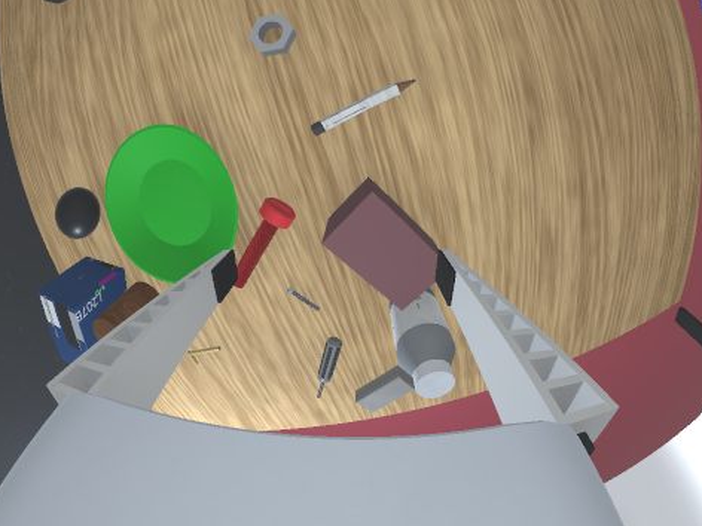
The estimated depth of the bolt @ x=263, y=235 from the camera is 26cm.
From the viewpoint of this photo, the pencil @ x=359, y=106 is 22cm away.
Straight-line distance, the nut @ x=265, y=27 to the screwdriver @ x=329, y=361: 33cm.
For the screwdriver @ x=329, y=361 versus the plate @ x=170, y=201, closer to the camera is the plate.
